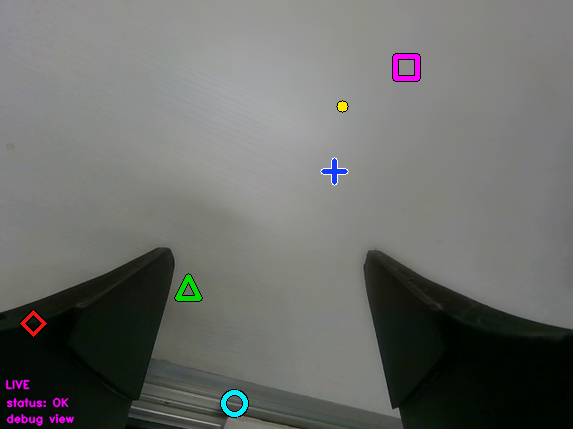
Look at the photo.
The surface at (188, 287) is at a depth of 29.4 cm.
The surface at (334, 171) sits 31.8 cm from the camera.
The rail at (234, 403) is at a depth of 31.6 cm.
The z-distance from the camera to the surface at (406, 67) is 32.8 cm.
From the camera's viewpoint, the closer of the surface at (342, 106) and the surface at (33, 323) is the surface at (33, 323).
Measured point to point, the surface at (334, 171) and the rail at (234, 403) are 22.9 cm apart.
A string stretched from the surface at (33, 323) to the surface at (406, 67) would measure 34.8 cm.
